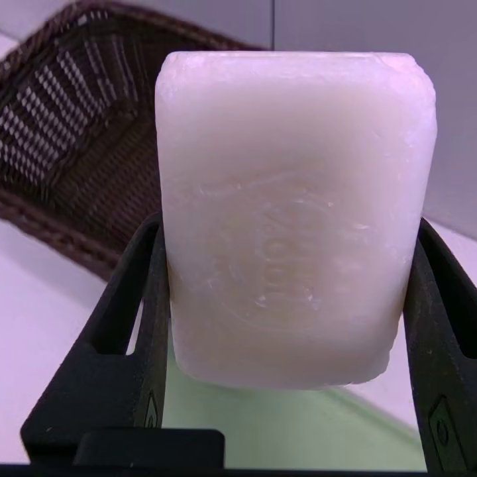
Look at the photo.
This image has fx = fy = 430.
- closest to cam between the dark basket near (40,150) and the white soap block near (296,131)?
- Going with the white soap block.
